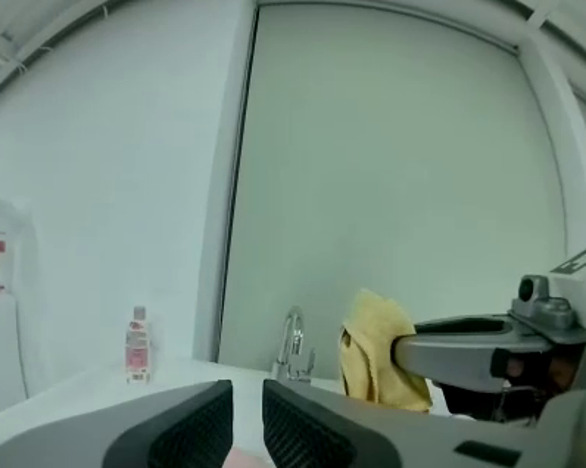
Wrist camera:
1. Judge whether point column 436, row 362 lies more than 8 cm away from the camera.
yes
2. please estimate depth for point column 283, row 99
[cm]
approximately 84.7 cm
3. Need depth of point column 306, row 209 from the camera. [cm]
approximately 76.6 cm
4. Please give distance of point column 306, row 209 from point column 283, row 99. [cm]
approximately 46.8 cm
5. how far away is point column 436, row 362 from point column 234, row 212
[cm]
approximately 73.0 cm
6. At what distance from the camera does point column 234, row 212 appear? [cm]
approximately 76.9 cm
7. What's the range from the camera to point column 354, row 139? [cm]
approximately 81.0 cm
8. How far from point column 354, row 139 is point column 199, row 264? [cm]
approximately 68.7 cm
